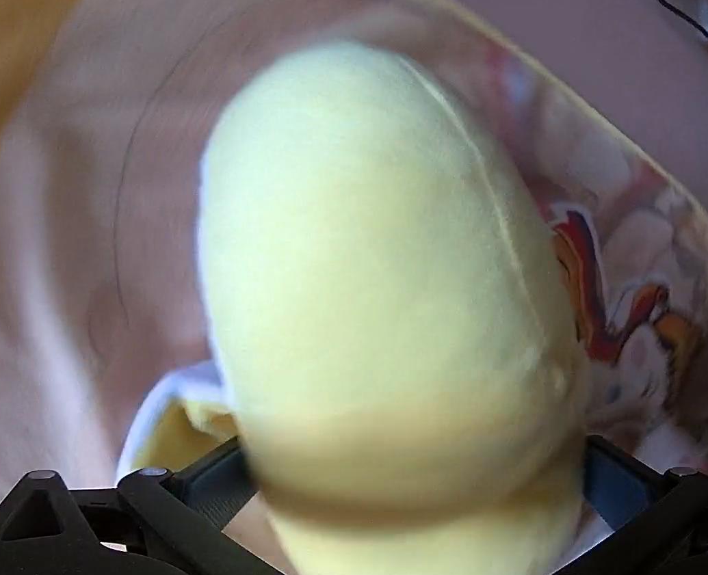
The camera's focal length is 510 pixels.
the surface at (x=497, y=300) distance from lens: 4 in
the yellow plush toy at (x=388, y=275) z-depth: 4 in
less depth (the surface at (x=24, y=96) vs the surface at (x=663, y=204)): the surface at (x=24, y=96)
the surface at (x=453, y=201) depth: 4 in
